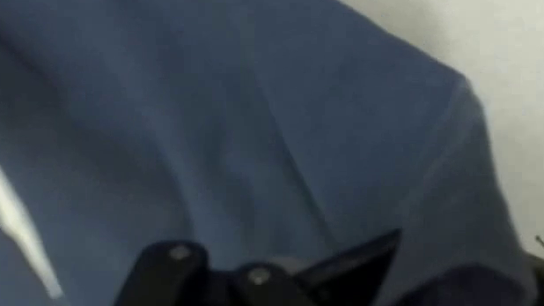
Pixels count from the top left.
<question>Which is the more faraway one, the surface at (104, 197) or the surface at (302, 291)?</question>
<answer>The surface at (104, 197).</answer>
<question>Roughly how far is the surface at (15, 158) from the surface at (106, 98) in the actual scene?</question>
<answer>About 5.3 cm.</answer>
<question>Is the surface at (106, 98) out past 20 cm from the camera? Yes or no?</question>
<answer>Yes.</answer>
<question>Checking: how far is the surface at (45, 137) from my camera right now?</question>
<answer>About 28.1 cm.</answer>
<question>At what distance from the camera does the surface at (80, 89) appear?</question>
<answer>About 27.4 cm.</answer>
